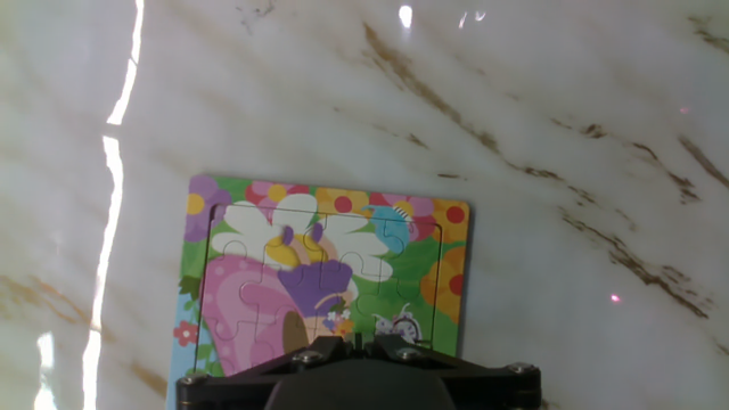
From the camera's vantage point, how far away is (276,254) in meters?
0.269

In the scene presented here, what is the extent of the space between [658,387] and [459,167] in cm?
15.1

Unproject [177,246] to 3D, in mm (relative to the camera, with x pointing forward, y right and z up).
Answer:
(277, -103, -25)

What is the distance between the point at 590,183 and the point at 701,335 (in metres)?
0.095

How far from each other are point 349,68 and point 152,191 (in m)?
0.125

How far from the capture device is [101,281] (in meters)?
0.279

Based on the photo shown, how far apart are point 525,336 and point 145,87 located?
241 mm

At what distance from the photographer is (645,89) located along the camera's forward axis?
26.4cm

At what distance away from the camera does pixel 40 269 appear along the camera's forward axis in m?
0.281

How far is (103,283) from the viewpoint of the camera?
27.9 centimetres

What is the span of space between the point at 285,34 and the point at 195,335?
0.547 feet

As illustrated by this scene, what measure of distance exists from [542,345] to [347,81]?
17.1 centimetres

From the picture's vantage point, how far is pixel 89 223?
0.918 feet

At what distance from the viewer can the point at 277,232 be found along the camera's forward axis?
270 millimetres

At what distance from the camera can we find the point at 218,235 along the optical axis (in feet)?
0.891

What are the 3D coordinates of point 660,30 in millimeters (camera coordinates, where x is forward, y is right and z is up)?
(264, 149, 87)

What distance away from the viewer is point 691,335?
0.862 ft

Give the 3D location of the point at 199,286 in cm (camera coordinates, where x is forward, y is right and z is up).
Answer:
(27.3, -8.9, -4.6)
